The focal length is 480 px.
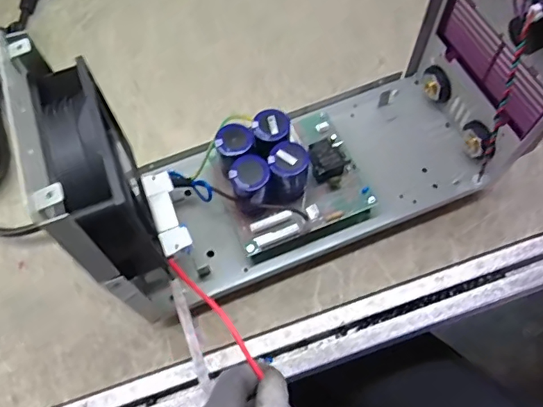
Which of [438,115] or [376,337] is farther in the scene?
[438,115]

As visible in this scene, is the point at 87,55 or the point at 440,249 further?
the point at 87,55

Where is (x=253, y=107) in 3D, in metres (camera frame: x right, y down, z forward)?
(-0.021, -0.107, 0.528)

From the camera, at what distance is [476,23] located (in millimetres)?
407

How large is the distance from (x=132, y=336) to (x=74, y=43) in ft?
1.233

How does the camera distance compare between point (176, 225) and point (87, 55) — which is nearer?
point (176, 225)

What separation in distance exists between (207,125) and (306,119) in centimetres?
11.1

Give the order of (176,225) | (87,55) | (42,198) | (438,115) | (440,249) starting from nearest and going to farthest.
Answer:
(42,198), (176,225), (440,249), (438,115), (87,55)

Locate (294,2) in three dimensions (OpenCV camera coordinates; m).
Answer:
(0.027, -0.244, 0.572)

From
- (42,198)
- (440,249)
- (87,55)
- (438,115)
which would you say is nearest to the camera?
(42,198)

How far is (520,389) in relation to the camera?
4.122ft

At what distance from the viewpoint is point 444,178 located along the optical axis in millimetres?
486

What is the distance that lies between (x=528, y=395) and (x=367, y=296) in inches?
40.48

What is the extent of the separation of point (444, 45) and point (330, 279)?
24.8cm

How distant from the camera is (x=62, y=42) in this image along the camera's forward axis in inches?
23.13

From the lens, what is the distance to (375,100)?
1.649 feet

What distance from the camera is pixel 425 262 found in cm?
46.3

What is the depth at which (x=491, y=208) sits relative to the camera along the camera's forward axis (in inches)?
19.47

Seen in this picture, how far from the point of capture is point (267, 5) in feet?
1.897

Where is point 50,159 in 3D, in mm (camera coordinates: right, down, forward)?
(-130, -26, 277)

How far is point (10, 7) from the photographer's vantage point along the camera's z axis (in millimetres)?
600

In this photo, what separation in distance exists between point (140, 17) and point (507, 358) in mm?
1156

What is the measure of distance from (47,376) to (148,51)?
37.8 centimetres
